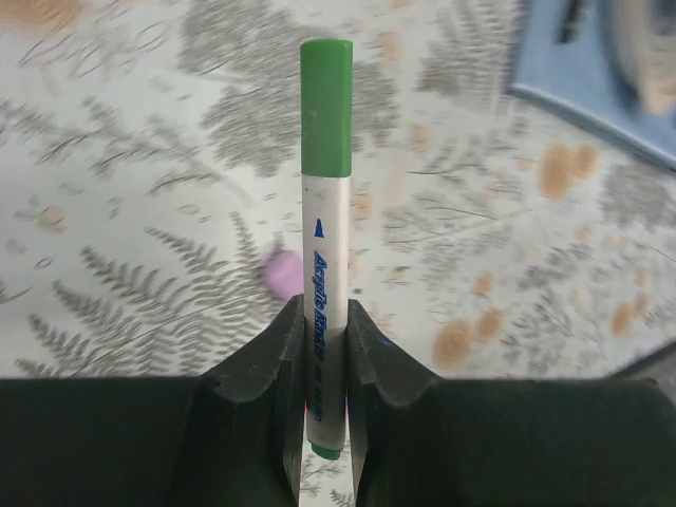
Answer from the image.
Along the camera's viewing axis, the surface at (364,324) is 11.3 centimetres out.
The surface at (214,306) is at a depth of 22.5 centimetres.
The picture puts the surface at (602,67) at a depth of 34.3 centimetres.
